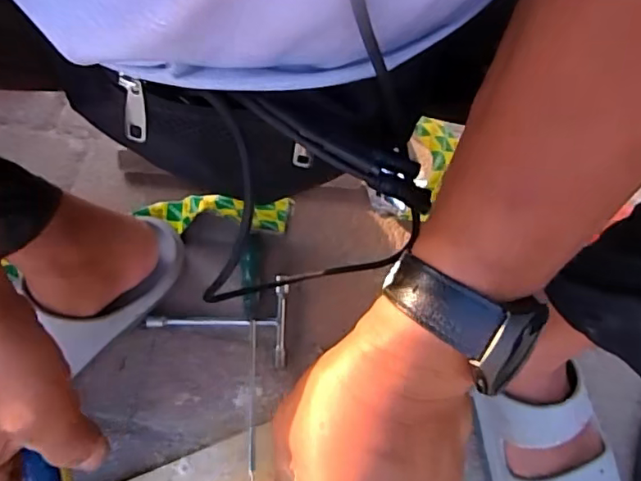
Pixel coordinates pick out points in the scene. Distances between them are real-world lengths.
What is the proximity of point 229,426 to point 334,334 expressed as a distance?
0.450ft

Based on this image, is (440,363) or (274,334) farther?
(274,334)

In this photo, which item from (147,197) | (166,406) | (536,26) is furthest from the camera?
(147,197)

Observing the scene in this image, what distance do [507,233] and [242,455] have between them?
1.275 feet

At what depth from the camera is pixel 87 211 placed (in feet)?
1.58

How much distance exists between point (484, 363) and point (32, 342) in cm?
22.3

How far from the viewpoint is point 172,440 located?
1.735ft

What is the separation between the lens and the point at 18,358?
27.6 cm

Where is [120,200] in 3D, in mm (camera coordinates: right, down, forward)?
(-227, -46, 620)

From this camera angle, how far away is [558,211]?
22.0 cm

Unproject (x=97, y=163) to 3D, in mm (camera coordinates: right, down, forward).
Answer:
(-259, -90, 633)

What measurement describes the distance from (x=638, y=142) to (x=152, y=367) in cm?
47.3

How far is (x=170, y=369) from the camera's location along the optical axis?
55.1 centimetres

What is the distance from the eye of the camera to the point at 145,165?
2.013 ft

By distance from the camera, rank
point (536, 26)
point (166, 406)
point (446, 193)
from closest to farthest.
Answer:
1. point (536, 26)
2. point (446, 193)
3. point (166, 406)

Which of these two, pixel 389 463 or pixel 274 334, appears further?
pixel 274 334

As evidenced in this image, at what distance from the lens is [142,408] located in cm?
53.5

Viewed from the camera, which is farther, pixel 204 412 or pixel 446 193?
pixel 204 412

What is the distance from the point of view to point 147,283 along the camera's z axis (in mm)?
544

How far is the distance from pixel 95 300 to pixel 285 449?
0.29 metres

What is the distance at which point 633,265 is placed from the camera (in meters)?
0.36

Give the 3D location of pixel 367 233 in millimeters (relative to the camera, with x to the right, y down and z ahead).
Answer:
(53, -8, 633)

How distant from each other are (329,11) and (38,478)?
0.28m
